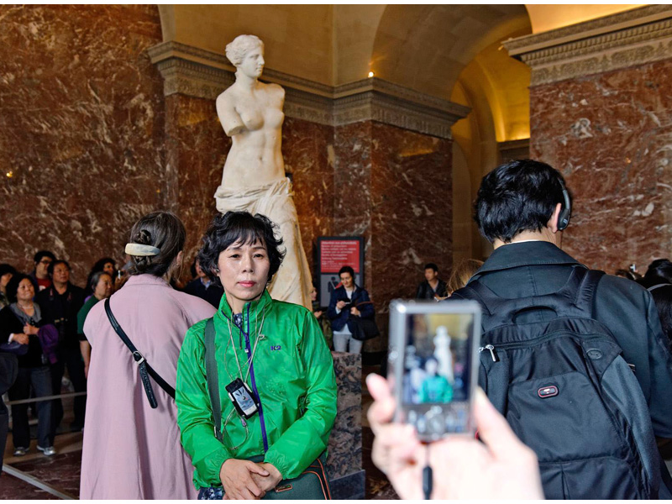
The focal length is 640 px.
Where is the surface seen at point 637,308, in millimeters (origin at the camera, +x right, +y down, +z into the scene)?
(763, 144, 1656)

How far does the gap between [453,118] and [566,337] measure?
12.1m

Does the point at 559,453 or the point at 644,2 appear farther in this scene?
the point at 644,2

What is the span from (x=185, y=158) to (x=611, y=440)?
870 centimetres

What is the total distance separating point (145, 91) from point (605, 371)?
356 inches

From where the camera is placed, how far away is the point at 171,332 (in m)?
2.68

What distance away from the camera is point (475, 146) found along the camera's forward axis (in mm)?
18959

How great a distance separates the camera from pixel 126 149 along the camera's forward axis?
9.33 meters

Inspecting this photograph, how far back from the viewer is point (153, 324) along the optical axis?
2672 millimetres

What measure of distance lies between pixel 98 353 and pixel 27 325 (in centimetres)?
351

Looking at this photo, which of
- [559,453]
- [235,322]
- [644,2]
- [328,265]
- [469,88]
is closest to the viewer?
[559,453]

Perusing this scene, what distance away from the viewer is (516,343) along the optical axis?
1.60 meters

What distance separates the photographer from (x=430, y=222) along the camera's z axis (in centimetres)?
1261

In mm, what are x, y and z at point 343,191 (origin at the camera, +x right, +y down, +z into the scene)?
(144, -1114, 11783)

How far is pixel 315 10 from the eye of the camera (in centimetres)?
1146

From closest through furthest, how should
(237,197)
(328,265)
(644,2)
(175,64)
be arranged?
(237,197) < (644,2) < (175,64) < (328,265)

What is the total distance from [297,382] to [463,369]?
1.61 metres

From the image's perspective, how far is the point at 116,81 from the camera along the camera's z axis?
9.17m

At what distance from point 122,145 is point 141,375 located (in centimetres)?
735

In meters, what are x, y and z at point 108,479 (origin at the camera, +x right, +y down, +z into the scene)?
(-0.93, 0.93, 2.59)

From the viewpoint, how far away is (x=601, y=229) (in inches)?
317

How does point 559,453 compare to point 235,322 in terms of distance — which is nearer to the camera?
point 559,453

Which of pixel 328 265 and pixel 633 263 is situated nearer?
pixel 633 263
